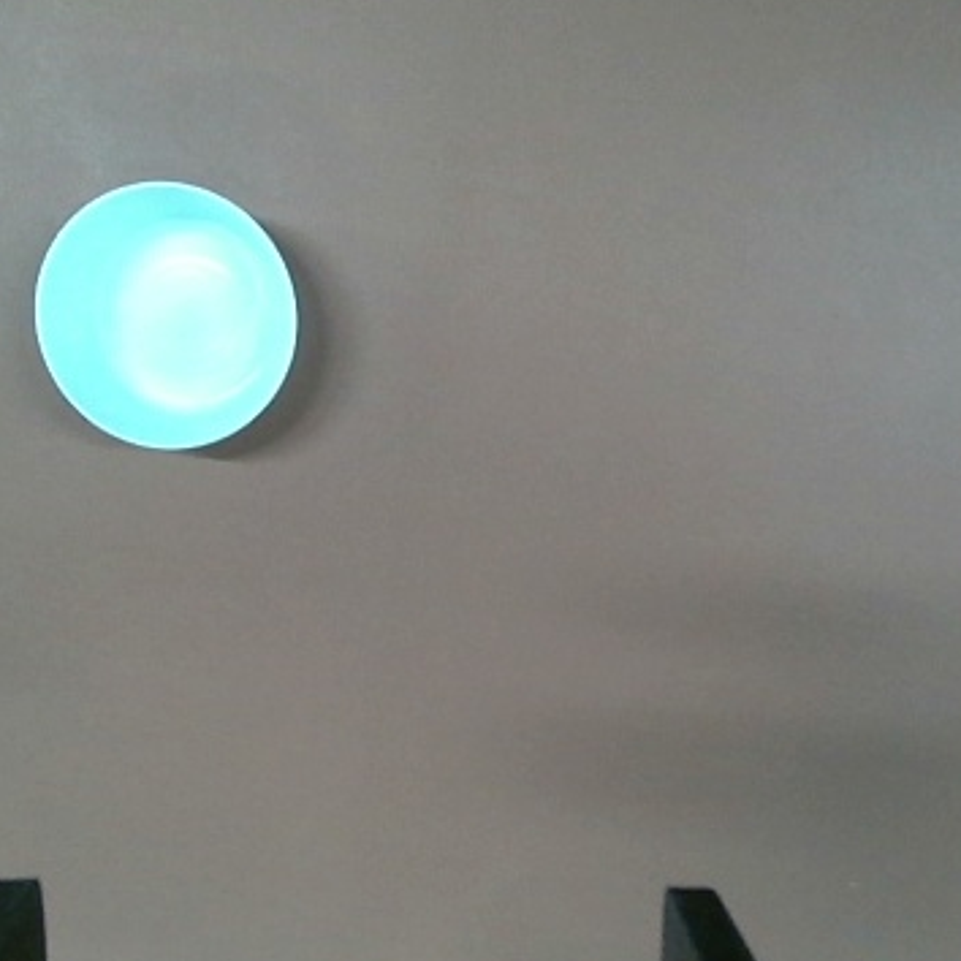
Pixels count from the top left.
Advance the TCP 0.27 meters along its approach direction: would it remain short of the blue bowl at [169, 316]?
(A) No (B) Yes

B

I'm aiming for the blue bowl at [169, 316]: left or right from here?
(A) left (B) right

A

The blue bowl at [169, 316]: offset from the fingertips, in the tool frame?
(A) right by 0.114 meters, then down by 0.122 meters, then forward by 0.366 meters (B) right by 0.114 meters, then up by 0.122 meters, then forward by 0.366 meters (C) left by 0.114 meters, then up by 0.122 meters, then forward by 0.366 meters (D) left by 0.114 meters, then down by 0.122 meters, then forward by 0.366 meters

C

